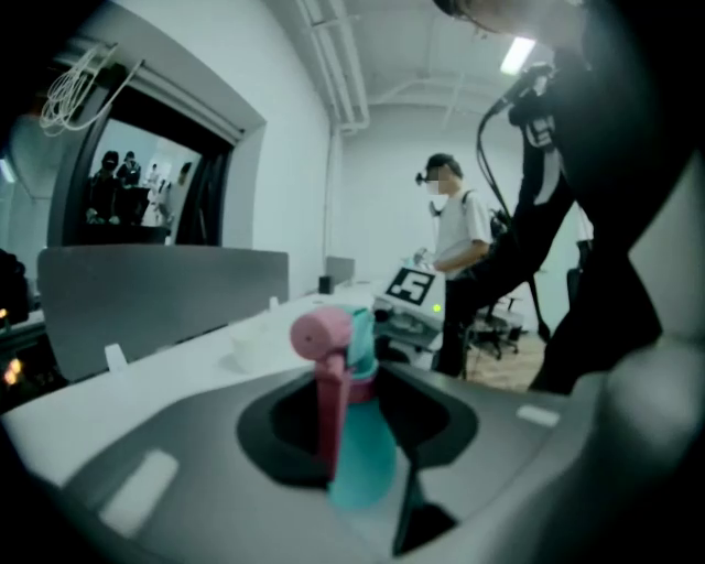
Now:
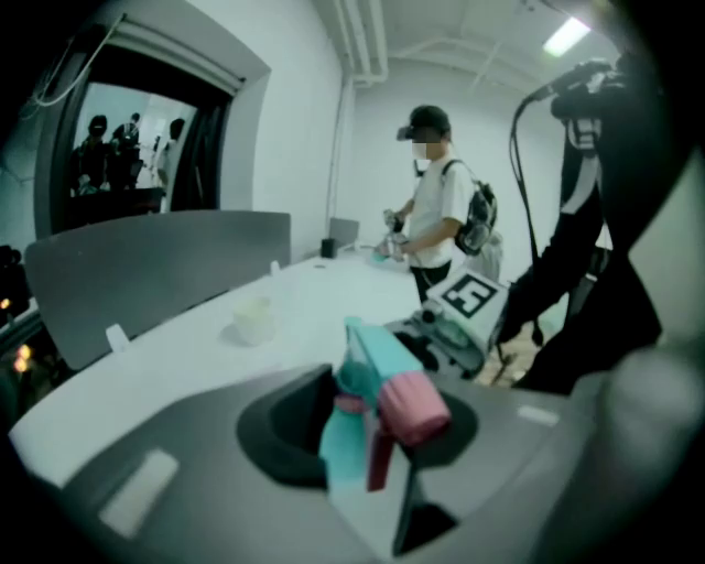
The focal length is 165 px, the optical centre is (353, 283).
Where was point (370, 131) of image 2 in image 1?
[358, 175]
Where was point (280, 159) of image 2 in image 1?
[277, 203]
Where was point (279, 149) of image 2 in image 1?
[276, 194]
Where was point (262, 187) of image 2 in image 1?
[262, 230]
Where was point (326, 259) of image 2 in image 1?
[324, 295]
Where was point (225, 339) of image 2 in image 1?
[222, 368]
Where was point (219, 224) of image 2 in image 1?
[221, 259]
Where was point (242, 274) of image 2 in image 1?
[242, 309]
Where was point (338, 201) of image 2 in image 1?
[333, 241]
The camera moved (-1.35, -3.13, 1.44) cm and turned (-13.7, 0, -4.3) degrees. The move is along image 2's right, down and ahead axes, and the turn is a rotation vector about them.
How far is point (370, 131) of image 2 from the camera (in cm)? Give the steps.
Same point in image 1: (358, 175)
Lens distortion: too large to triangulate
Depth ≈ 149.1 cm
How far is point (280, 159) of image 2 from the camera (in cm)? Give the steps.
Same point in image 1: (277, 203)
Lens distortion: too large to triangulate
Depth ≈ 73.3 cm
